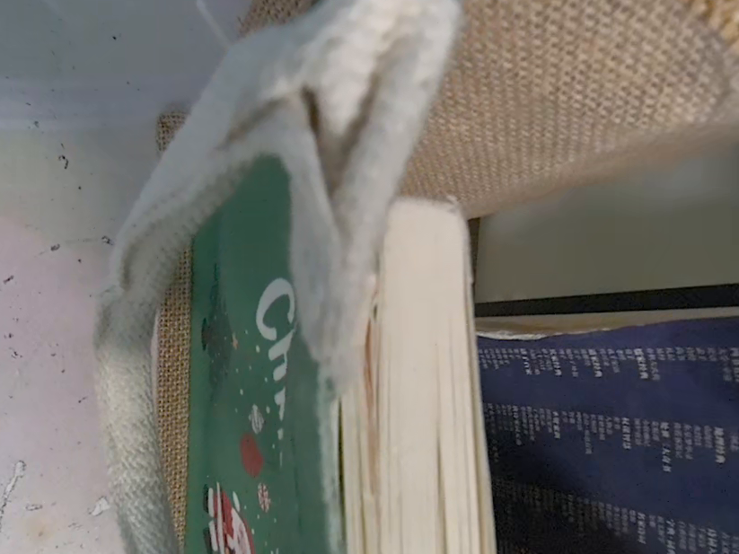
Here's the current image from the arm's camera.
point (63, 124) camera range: 26 cm.
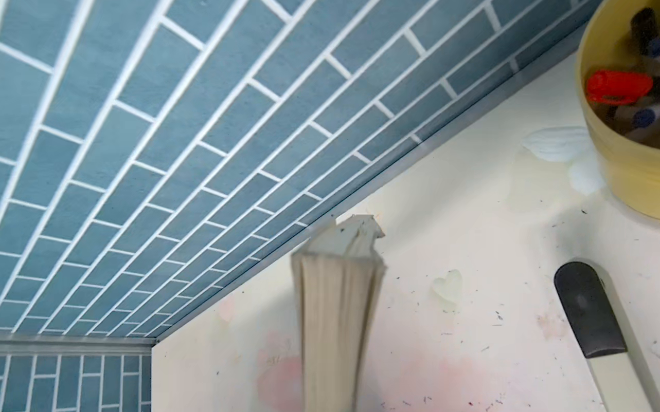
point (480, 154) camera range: 39 cm.
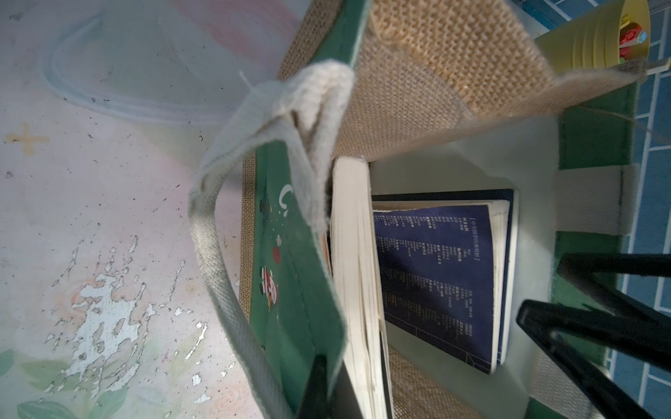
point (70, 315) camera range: 21 cm.
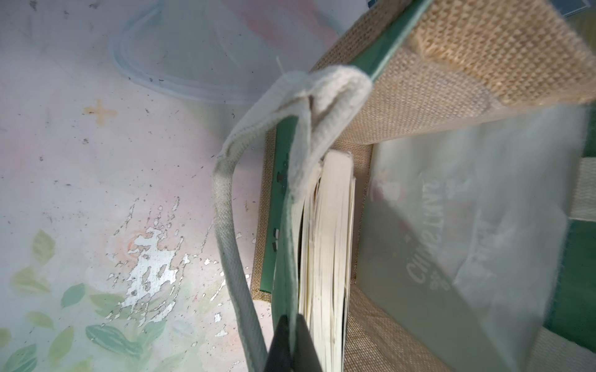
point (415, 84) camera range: 10 cm.
